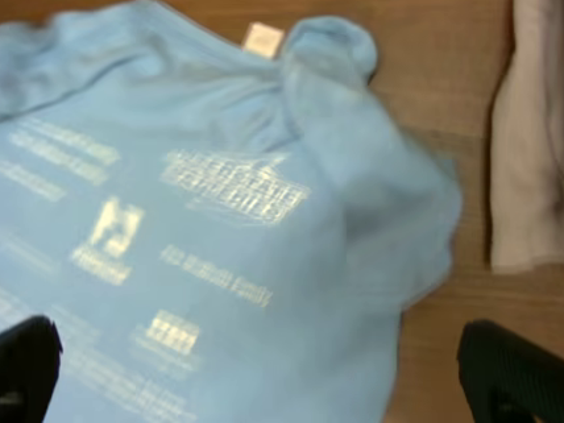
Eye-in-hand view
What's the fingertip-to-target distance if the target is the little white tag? About 11.4 in.
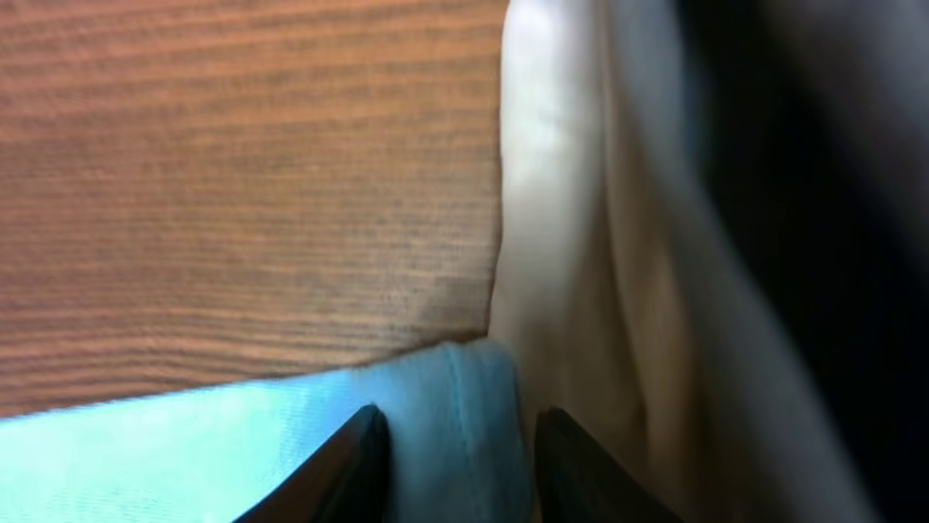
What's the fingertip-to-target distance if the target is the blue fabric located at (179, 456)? About 2.8 in.
